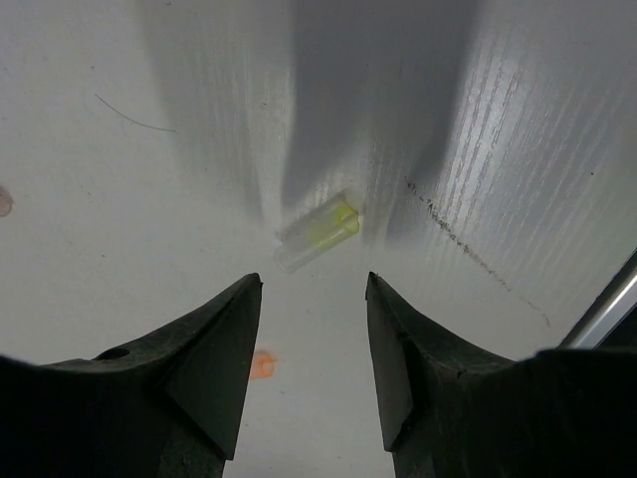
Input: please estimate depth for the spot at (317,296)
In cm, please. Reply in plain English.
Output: In this image, the depth of the spot at (317,296) is roughly 19.1 cm.
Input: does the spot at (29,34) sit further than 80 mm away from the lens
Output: yes
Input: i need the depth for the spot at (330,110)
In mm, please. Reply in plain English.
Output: The distance between the lens and the spot at (330,110) is 126 mm.
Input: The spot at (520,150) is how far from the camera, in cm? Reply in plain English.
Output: From the lens, the spot at (520,150) is about 12.3 cm away.
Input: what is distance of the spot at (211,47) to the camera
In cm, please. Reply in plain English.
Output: From where the picture was taken, the spot at (211,47) is about 12.0 cm away.
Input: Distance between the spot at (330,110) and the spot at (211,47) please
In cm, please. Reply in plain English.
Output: The spot at (330,110) and the spot at (211,47) sit about 4.1 cm from each other.
